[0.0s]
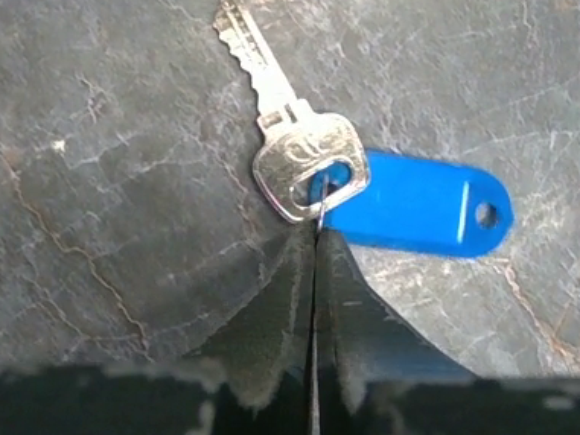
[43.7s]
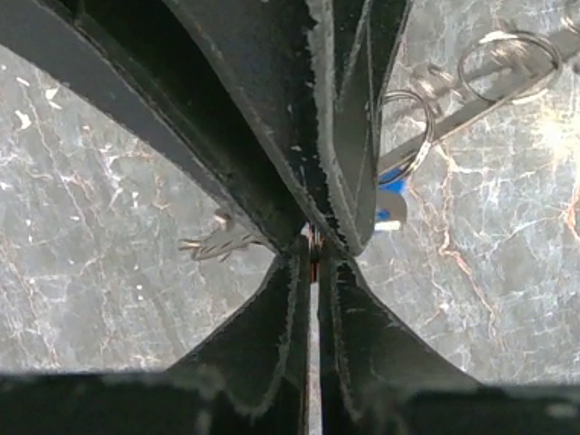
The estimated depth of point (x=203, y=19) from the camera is 67 millimeters.
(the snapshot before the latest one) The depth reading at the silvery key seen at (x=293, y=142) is 148 millimeters.
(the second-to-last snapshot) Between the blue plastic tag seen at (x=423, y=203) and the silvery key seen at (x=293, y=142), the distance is 34 millimeters.
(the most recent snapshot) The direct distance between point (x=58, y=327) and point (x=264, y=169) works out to 360 millimeters.
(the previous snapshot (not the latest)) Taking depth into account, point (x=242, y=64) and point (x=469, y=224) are 65 millimeters apart.
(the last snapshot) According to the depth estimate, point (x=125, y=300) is 414 millimeters from the camera.
